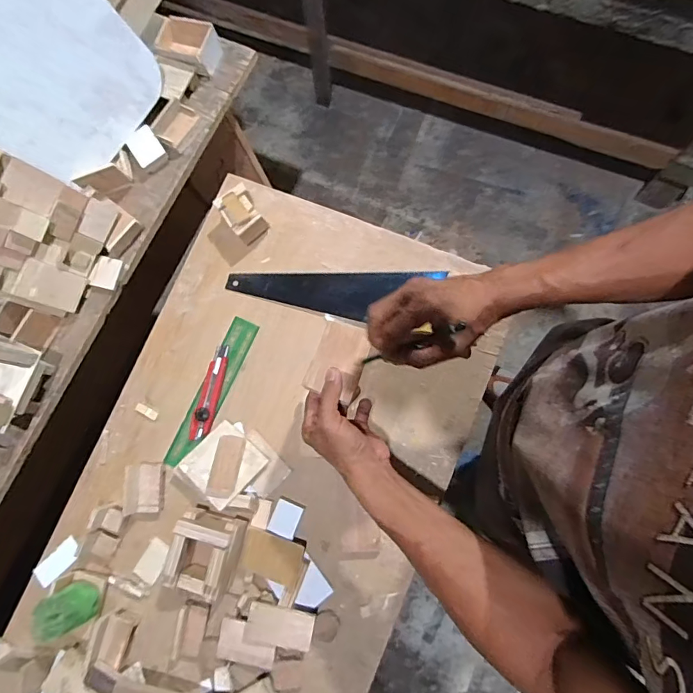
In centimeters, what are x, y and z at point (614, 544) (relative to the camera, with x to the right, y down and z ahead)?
(15.7, 11.6, 26.3)

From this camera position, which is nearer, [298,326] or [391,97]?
[298,326]

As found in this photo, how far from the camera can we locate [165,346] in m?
0.732

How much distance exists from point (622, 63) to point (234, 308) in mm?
1747

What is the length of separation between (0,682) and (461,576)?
640mm

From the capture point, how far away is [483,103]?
55.96 inches

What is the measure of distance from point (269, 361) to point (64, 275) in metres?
0.346

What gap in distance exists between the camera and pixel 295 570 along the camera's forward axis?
61.9 centimetres

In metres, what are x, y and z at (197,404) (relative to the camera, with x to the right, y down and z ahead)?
(-0.232, 0.090, 0.696)

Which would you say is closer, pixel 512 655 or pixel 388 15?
pixel 512 655

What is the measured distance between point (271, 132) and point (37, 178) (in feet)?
4.023

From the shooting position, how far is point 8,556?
0.929m

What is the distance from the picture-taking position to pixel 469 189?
157.6 cm

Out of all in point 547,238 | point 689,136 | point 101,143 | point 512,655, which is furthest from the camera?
point 689,136

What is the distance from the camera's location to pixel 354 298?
0.706 m

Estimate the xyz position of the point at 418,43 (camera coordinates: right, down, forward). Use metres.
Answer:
(0.286, -1.206, 1.779)

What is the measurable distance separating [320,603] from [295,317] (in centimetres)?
42.1

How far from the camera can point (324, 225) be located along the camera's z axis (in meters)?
0.741

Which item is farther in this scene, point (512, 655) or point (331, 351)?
point (331, 351)

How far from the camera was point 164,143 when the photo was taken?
0.761 metres

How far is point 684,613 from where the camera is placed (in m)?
0.212

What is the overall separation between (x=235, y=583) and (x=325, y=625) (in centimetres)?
14.6

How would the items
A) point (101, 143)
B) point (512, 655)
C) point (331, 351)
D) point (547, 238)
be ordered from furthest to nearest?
point (547, 238), point (101, 143), point (331, 351), point (512, 655)
